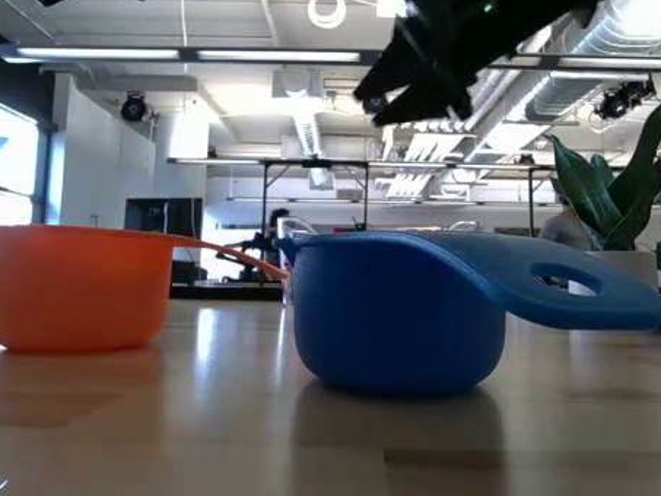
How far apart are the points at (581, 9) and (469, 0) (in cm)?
9.5
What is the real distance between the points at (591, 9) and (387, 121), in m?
0.198
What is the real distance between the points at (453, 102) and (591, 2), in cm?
16.1
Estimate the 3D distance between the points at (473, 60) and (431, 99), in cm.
7.0
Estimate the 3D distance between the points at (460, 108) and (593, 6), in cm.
14.1
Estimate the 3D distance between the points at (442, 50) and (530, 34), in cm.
10.5
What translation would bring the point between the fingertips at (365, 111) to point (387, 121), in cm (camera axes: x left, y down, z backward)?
-2.3, 0.5, -2.1
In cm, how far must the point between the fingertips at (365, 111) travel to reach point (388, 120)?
3.2
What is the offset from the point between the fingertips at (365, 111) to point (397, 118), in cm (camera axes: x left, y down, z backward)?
-3.3, 0.3, -1.9
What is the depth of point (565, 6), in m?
0.409
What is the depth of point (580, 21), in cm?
42.2
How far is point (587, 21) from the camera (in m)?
0.414
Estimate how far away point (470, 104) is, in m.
0.486
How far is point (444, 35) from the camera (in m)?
0.357
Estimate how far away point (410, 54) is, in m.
0.409
